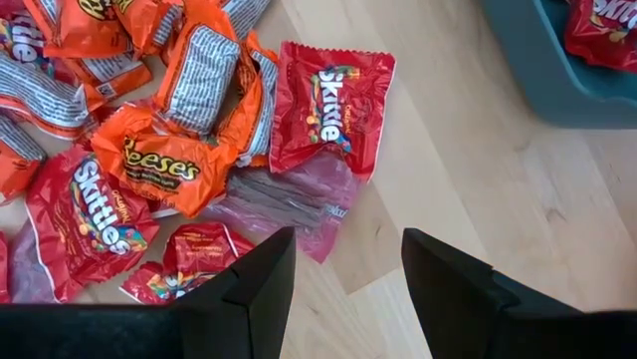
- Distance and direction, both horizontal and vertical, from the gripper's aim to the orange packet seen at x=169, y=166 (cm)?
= left: 9.0; up: 0.4
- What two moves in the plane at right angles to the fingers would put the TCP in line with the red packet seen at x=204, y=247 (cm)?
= left: 7.8; down: 4.6
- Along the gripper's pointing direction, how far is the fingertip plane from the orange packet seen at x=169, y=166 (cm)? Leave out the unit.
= 6.4
